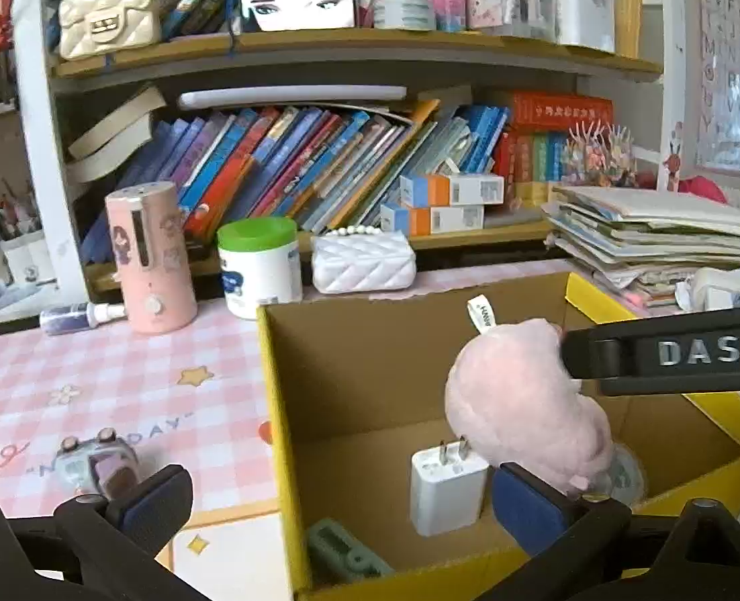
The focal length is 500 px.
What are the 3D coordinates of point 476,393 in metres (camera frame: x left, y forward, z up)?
(-0.060, 0.276, -0.052)

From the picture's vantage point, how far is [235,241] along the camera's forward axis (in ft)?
1.79

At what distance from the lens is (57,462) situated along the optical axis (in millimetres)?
297

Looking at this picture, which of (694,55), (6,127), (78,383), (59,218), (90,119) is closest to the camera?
(78,383)

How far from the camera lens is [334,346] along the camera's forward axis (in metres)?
0.35

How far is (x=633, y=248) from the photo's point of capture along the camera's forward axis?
22.45 inches

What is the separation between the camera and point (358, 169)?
0.73 m

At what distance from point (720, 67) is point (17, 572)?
163.1 cm

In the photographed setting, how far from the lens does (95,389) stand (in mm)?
450

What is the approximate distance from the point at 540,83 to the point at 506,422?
0.83 meters

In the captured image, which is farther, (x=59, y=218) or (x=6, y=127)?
(x=6, y=127)

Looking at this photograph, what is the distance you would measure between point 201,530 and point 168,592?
27.4 centimetres

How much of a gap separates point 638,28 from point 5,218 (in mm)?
1136

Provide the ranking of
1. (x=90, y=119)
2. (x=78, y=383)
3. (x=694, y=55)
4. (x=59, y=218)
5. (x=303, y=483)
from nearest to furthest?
(x=303, y=483) → (x=78, y=383) → (x=59, y=218) → (x=90, y=119) → (x=694, y=55)

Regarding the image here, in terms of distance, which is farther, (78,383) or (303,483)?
(78,383)

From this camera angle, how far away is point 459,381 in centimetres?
28.9

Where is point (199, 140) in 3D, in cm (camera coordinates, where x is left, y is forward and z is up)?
(23.5, 65.0, 22.8)

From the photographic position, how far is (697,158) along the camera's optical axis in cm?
115.6

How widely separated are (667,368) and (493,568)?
0.288 feet

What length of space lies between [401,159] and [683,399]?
564 millimetres

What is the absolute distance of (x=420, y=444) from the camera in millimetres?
377

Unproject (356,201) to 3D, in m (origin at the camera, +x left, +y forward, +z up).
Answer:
(0.019, 0.736, 0.147)

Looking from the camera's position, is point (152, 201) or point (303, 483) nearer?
point (303, 483)
